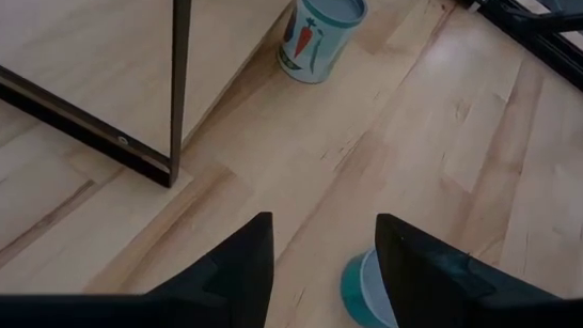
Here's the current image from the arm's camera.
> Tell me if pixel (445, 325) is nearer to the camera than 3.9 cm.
no
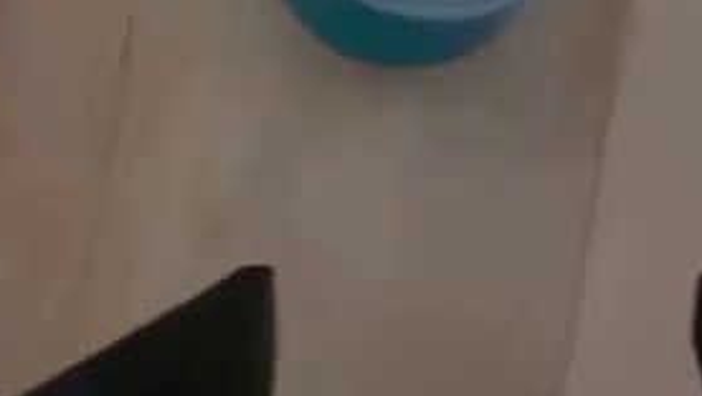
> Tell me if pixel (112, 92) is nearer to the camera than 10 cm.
no
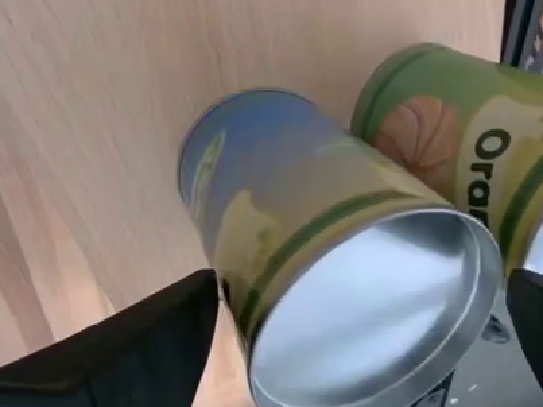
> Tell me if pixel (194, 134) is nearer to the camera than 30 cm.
yes
